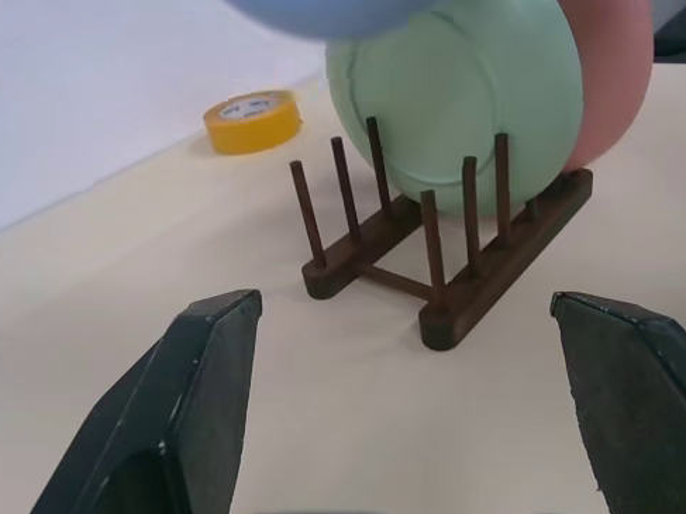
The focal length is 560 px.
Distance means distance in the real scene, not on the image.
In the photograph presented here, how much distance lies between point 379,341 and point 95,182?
42.9 cm

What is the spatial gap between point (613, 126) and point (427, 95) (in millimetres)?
117

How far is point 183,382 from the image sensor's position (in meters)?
0.068

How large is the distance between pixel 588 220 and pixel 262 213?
0.246 m

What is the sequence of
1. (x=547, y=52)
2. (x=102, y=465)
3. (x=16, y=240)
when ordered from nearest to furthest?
1. (x=102, y=465)
2. (x=547, y=52)
3. (x=16, y=240)

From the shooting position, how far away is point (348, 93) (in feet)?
1.142

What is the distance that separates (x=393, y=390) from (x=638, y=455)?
0.680ft

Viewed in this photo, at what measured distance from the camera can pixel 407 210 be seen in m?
0.386

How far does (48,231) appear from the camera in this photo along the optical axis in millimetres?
518

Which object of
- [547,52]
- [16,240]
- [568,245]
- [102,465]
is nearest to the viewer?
[102,465]

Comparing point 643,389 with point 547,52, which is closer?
point 643,389

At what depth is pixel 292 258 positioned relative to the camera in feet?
1.286

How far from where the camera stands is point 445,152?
32.8cm

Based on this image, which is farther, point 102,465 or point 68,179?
point 68,179

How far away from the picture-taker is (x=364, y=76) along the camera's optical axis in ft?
1.103

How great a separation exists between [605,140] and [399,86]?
133 millimetres

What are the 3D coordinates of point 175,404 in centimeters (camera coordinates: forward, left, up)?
(6.5, 1.9, -1.7)

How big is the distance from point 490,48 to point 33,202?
1.589ft

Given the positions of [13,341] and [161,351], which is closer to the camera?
[161,351]

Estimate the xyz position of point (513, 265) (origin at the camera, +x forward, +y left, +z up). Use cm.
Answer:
(31.7, -9.8, -0.5)

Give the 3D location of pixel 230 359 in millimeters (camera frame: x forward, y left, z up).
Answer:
(82, 16, -15)

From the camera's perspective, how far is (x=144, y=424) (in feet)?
0.208

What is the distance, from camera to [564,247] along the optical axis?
344mm
